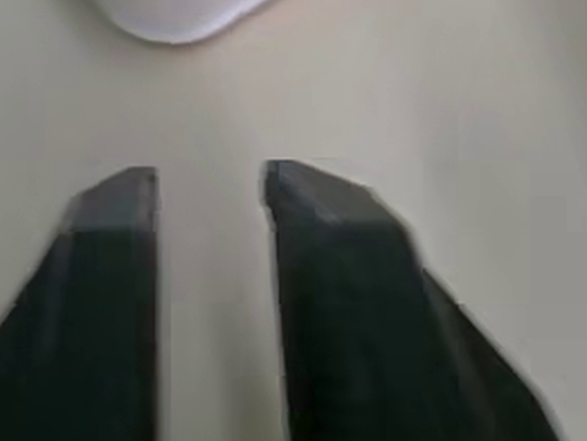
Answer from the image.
Which of the two, pixel [122, 363] or pixel [41, 43], is further from the camera? Answer in a sentence. -> Pixel [41, 43] is deeper.
At what distance from the camera does pixel [365, 217] appear? Answer in m. Tell me briefly. -> 0.080 m from the camera.
For this image, determine the depth of pixel [286, 64]. Answer in m. Tell me briefly. -> Approximately 0.162 m.
Given pixel [304, 399] and pixel [502, 120], return the one closer to the camera. Answer in a sentence. -> Pretty sure it's pixel [304, 399].
depth of pixel [145, 199]
Answer in m. Tell me briefly. -> 0.086 m, roughly.
What is the Euclidean distance between pixel [304, 399] and pixel [145, 199]? Answer in m. Tell me briefly. -> Around 0.027 m.
In three-dimensional space, how far apart are pixel [122, 363] and pixel [365, 217]? Answer in m. Answer in a sentence. -> It's about 0.026 m.
